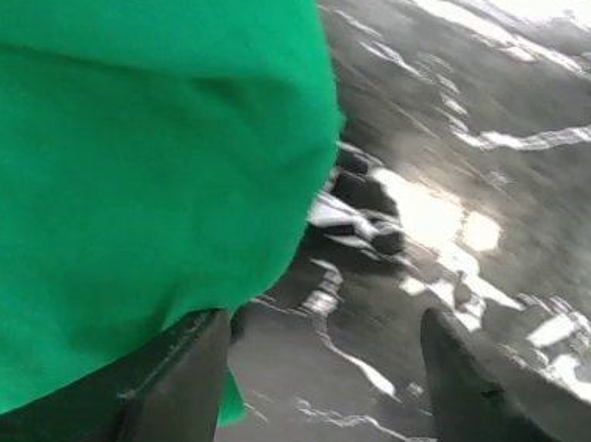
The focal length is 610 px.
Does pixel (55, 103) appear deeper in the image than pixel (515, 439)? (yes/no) Yes
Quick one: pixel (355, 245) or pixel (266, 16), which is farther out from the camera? It would be pixel (355, 245).
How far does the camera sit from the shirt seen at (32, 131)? The camera is 13.6 centimeters from the shirt seen at (32, 131).
